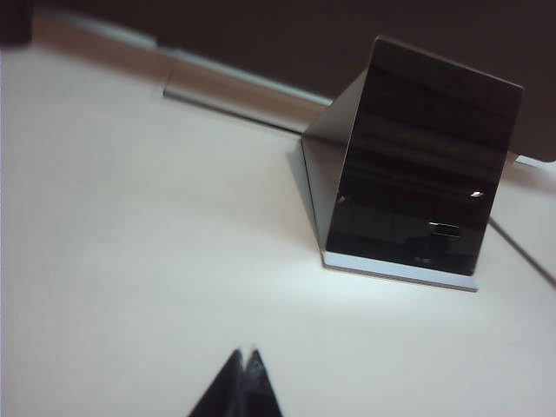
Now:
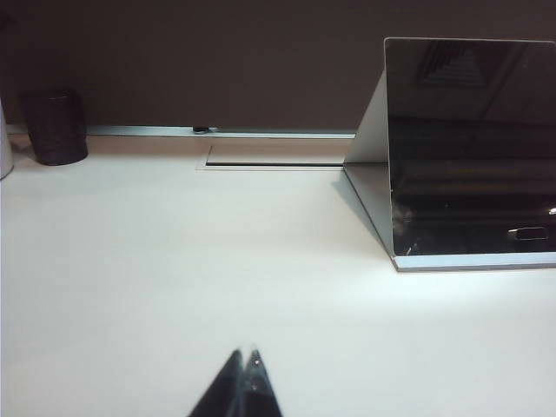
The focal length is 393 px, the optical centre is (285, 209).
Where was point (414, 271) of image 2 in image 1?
[338, 269]
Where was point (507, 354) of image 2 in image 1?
[389, 364]
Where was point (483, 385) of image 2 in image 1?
[362, 388]
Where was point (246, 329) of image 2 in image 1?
[173, 300]
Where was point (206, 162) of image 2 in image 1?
[163, 91]
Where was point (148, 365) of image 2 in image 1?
[73, 321]
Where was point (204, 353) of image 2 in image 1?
[129, 318]
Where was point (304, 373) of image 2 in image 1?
[218, 354]
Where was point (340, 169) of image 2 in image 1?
[298, 139]
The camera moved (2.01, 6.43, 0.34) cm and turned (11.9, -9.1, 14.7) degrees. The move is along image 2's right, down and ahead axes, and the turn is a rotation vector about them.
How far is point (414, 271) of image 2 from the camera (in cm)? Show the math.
Same point in image 1: (338, 269)
Lens distortion: small
Corrected for the turn = (338, 269) rotated by (-11.9, 9.1, -14.7) degrees = (434, 334)
Parallax in y = 334 - 271 = 63 px
Pixels from centre = 334 - 209 = 125 px
Depth = (focal length * move down - pixels from centre * move ahead) / parallax = (393 * 6.43 - 125 * 0.34) / 63 = (2526.99 - 42.5) / 63 = 2484.49 / 63 = 39.4 cm
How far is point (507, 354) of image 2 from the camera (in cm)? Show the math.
Same point in image 1: (389, 364)
Lens distortion: small
Corrected for the turn = (389, 364) rotated by (-11.9, 9.1, -14.7) degrees = (530, 435)
Parallax in y = 435 - 354 = 81 px
Pixels from centre = 435 - 209 = 226 px
Depth = (focal length * move down - pixels from centre * move ahead) / parallax = (393 * 6.43 - 226 * 0.34) / 81 = (2526.99 - 76.84) / 81 = 2450.15 / 81 = 30.2 cm
